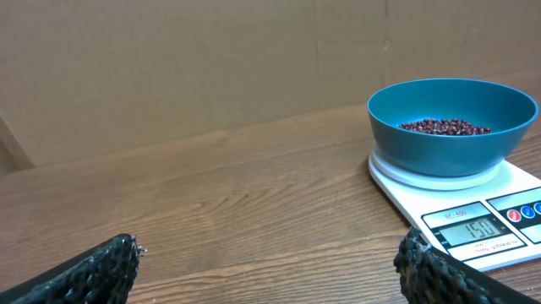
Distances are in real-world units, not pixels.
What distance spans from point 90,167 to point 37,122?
0.489ft

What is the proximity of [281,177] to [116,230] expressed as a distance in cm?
24.4

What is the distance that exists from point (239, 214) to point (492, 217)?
0.279 metres

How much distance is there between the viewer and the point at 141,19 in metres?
0.503

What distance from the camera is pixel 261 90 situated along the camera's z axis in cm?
59.0

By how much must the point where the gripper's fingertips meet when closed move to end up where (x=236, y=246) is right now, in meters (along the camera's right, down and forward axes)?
(-0.041, 0.074, 0.222)

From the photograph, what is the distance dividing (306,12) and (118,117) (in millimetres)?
444

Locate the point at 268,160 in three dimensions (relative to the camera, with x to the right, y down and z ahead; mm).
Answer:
(-7, 13, 472)

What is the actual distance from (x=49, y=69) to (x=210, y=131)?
327 millimetres

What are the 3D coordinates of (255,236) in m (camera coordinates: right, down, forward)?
(-0.020, 0.099, 0.327)

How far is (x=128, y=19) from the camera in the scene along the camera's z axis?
50.0 cm

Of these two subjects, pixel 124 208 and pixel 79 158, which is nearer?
pixel 124 208

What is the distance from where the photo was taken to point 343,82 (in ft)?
1.972

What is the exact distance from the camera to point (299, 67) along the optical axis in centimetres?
57.7

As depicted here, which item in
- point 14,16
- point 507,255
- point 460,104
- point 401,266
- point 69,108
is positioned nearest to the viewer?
point 401,266

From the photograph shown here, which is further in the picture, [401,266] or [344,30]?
[344,30]

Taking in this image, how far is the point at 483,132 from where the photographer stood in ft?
1.103

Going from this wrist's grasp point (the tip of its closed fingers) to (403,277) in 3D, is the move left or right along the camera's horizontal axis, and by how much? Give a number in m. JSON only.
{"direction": "right", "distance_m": 0.047}

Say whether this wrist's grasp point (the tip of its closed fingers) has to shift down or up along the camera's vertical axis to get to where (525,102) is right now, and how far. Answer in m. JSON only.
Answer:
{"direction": "up", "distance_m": 0.088}

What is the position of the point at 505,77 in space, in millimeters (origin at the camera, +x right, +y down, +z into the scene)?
(527, -172, 615)

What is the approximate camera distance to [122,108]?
575 millimetres

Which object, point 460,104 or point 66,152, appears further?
point 66,152

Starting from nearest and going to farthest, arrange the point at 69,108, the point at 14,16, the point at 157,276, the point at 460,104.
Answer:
the point at 157,276 → the point at 460,104 → the point at 14,16 → the point at 69,108

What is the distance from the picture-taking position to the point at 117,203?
0.431 metres

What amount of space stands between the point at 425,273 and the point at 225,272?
0.803 feet

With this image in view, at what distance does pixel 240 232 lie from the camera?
335 millimetres

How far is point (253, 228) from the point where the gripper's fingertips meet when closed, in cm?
25.2
